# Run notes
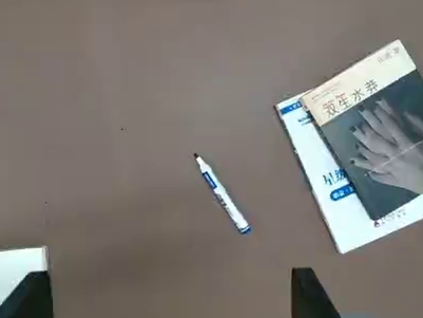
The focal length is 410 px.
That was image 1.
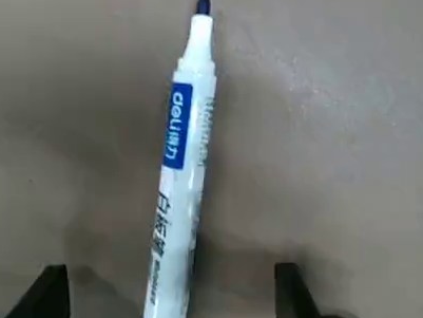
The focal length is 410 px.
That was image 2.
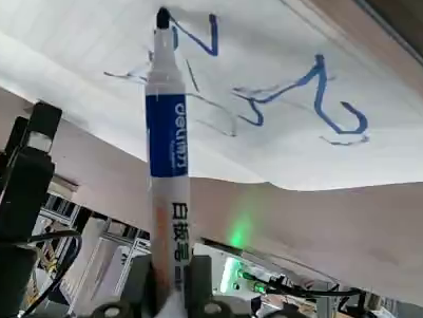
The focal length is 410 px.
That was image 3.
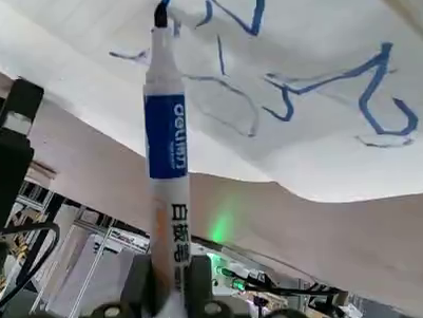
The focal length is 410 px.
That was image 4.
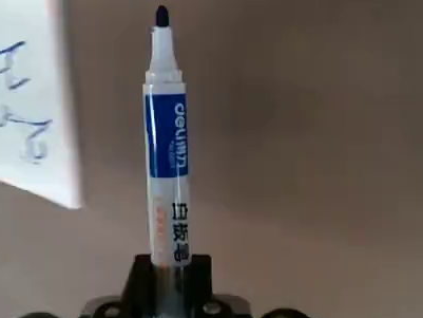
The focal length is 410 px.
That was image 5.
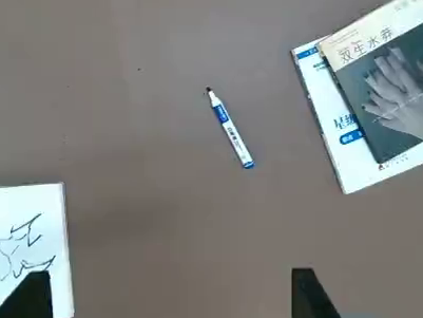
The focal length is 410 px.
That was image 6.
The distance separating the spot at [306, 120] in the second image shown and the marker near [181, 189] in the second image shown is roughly 0.05 metres.
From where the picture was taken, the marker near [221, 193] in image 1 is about 0.60 metres away.
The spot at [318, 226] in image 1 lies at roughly 0.62 metres from the camera.
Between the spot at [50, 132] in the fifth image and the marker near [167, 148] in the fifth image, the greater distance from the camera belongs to the spot at [50, 132] in the fifth image.
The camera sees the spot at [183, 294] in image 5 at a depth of 0.14 metres.
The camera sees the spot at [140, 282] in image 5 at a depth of 0.13 metres.
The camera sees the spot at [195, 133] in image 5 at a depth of 0.29 metres.
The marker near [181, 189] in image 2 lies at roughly 0.14 metres from the camera.
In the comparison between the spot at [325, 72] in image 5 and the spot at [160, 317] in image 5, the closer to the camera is the spot at [160, 317] in image 5.
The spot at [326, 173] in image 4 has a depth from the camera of 0.21 metres.
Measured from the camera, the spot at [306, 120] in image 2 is 0.14 metres away.
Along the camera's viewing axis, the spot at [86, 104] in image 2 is 0.14 metres out.
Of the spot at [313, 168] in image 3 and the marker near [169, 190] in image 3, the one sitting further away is the spot at [313, 168] in image 3.
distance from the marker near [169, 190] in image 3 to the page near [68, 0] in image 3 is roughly 0.08 metres
